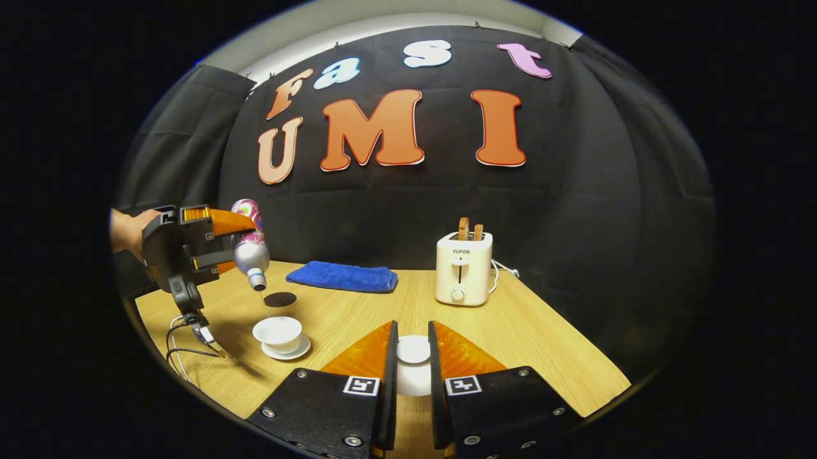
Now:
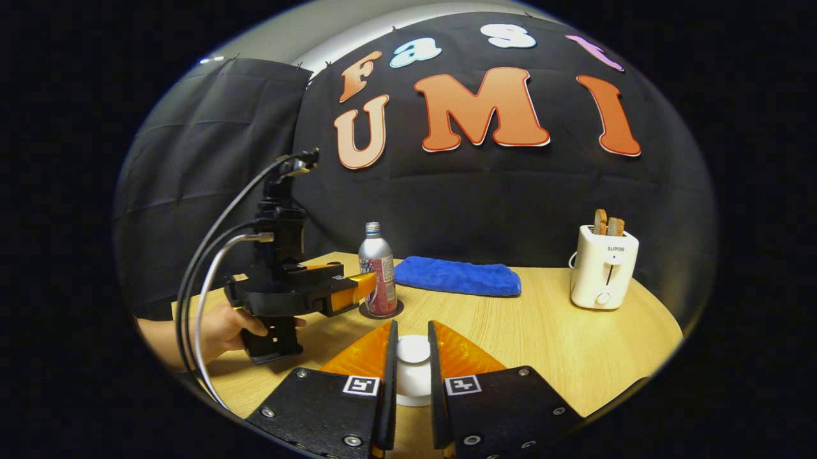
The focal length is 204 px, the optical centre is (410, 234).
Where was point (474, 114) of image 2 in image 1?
[363, 137]
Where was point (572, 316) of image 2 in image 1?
[435, 311]
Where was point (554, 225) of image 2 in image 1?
[432, 232]
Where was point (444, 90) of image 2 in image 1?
[344, 115]
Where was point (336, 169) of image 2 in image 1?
[255, 184]
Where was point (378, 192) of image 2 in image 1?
[285, 206]
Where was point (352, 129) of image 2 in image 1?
[270, 147]
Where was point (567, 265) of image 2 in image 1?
hidden
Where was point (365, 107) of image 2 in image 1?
[283, 127]
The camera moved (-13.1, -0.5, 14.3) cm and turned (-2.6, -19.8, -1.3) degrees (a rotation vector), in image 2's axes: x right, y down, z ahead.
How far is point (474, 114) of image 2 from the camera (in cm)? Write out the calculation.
Same point in image 1: (363, 137)
Lens distortion: too large to triangulate
Depth by eye ≈ 53.2 cm
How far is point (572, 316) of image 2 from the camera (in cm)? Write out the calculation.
Same point in image 1: (435, 311)
Lens distortion: too large to triangulate
Depth by eye ≈ 30.0 cm
